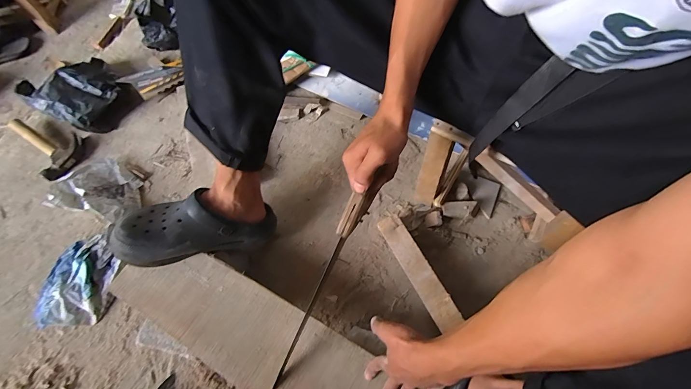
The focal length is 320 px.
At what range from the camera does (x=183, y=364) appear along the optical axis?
1.944 feet

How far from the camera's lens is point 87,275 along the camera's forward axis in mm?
636

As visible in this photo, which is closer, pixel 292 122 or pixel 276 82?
pixel 276 82

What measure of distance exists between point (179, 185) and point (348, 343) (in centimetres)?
53.1

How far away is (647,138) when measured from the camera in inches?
9.95

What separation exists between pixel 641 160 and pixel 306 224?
1.823ft

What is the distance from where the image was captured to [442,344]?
13.07 inches

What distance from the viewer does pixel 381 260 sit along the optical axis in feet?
2.150

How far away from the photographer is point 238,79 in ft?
1.490

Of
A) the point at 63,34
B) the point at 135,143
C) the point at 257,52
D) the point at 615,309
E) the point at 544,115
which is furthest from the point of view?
the point at 63,34

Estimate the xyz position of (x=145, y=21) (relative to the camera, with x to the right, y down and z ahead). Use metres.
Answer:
(-0.535, -0.462, 0.857)

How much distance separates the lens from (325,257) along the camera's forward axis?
66.6 centimetres

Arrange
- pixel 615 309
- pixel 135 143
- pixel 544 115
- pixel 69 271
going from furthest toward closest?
pixel 135 143 → pixel 69 271 → pixel 544 115 → pixel 615 309

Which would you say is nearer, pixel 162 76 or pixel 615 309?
pixel 615 309

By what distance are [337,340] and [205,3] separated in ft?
1.705

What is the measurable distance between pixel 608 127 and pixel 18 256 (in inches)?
41.75

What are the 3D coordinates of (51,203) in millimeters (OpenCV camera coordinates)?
(-638, 20, 696)

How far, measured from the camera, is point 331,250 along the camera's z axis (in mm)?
671

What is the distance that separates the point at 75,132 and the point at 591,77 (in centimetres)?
104.8

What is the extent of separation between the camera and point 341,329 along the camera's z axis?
0.601 metres

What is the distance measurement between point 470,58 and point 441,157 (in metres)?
0.215

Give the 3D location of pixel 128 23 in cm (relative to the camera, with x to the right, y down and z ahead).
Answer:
(-69.6, -54.9, 102.9)

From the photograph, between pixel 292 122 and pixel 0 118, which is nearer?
pixel 292 122
